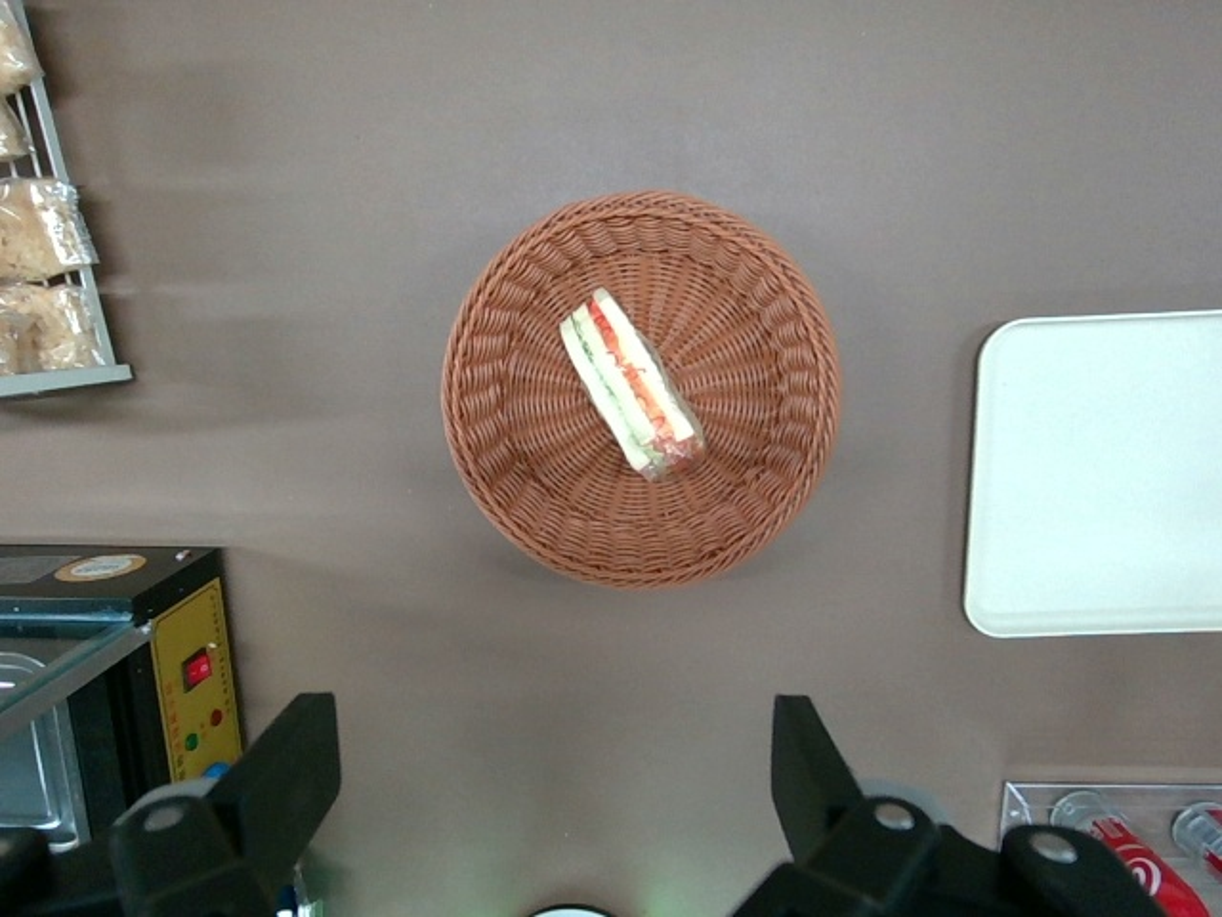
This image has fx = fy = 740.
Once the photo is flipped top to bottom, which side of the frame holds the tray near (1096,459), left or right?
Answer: right
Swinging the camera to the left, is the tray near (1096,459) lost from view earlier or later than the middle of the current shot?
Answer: earlier
